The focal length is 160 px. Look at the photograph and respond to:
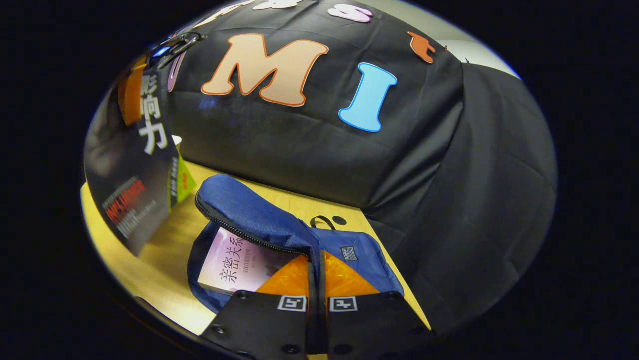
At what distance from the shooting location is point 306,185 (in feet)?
2.004

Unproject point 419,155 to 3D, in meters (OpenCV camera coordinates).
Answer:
(0.432, -0.142, 0.589)

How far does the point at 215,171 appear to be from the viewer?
524 mm

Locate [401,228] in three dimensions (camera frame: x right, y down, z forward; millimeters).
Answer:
(448, 270, 764)

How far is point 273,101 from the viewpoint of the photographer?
443 mm

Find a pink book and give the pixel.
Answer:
(234, 260)

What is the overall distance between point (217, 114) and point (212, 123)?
1.65 inches

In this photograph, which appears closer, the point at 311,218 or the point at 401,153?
the point at 311,218

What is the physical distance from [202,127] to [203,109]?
0.081 m

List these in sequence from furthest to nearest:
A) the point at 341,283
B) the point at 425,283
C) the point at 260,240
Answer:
the point at 425,283 → the point at 260,240 → the point at 341,283

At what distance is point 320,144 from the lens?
537 mm

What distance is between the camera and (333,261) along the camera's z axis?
0.114 meters

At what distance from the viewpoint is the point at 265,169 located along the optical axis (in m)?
0.563

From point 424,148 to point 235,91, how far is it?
78.7 cm

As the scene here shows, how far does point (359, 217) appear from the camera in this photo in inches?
24.83

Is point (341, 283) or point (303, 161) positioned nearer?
point (341, 283)

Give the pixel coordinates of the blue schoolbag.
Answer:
[259,220]

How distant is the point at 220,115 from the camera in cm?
43.8

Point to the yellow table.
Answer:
(160, 272)

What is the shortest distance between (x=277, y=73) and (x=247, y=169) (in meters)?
0.407
